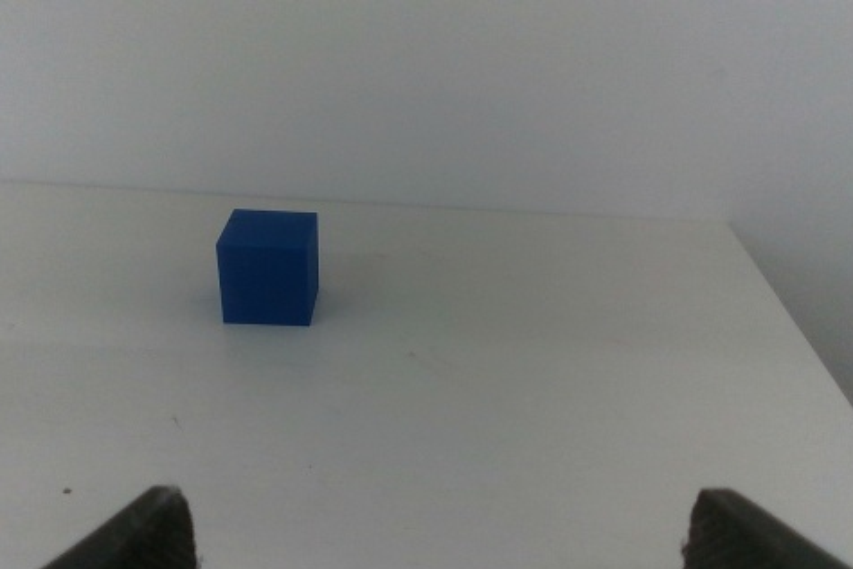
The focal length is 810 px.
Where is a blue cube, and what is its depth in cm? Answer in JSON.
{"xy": [267, 243], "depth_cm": 44.7}
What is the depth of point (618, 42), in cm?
58.1
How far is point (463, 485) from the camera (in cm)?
35.8
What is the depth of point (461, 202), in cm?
64.5
